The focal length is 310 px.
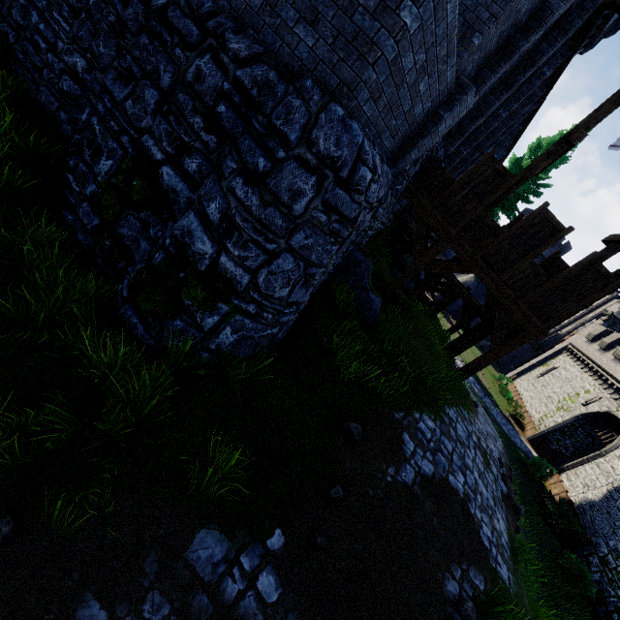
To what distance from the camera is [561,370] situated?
108 feet

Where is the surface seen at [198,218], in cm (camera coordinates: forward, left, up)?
(450, 162, 133)

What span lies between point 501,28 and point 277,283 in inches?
345

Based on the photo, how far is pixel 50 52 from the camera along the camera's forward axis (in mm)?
5695

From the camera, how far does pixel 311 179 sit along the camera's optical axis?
4.18m

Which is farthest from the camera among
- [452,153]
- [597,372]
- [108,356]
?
[597,372]

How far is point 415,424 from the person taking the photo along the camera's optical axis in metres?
6.52

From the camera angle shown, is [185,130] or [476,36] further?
[476,36]

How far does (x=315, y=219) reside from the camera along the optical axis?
14.4 feet

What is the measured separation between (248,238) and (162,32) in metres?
3.76

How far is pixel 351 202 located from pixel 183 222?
8.13ft

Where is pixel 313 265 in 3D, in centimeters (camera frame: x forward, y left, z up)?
(490, -5, 70)

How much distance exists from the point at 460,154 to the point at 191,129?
1370 centimetres

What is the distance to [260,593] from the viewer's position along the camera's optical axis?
3.57m

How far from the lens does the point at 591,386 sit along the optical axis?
27656 millimetres

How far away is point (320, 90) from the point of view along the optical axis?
14.3 ft

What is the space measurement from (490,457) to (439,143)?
31.0 ft

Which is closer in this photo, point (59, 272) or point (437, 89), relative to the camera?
point (59, 272)

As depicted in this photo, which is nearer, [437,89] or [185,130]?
[185,130]

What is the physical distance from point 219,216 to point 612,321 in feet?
170

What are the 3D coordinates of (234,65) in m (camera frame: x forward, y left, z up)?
(4.61, 1.12, 3.64)

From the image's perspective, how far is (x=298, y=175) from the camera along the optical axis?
4156 millimetres

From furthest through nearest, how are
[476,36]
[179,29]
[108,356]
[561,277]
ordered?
[561,277]
[476,36]
[179,29]
[108,356]
